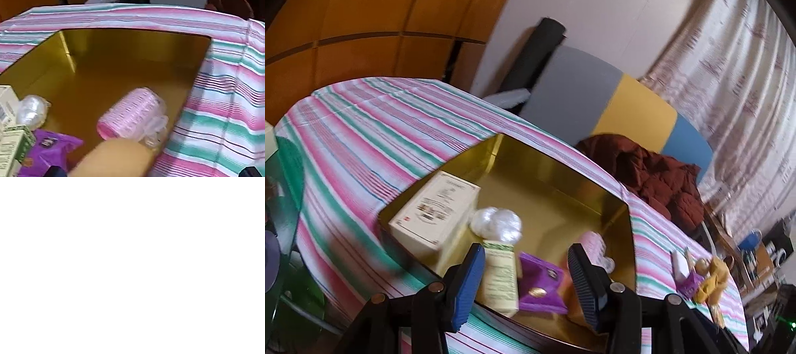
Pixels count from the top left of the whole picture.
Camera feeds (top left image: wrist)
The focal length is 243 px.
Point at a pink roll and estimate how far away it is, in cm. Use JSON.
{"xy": [131, 112], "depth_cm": 23.5}
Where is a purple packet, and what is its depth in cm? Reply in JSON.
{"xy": [48, 150], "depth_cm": 19.9}
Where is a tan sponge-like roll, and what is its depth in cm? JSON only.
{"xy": [110, 175], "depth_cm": 16.8}
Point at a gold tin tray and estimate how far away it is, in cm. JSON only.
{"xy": [90, 65], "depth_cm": 38.1}
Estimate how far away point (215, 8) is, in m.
0.62
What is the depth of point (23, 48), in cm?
49.3
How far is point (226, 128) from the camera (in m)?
0.25
